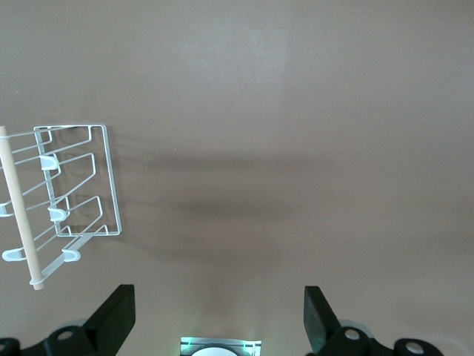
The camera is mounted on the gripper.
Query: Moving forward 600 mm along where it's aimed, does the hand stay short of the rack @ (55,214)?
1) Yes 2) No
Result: 2) No
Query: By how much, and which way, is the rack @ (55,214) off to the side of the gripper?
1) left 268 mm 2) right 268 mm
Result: 1) left 268 mm
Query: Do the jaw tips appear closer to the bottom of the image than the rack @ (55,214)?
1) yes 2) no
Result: 1) yes
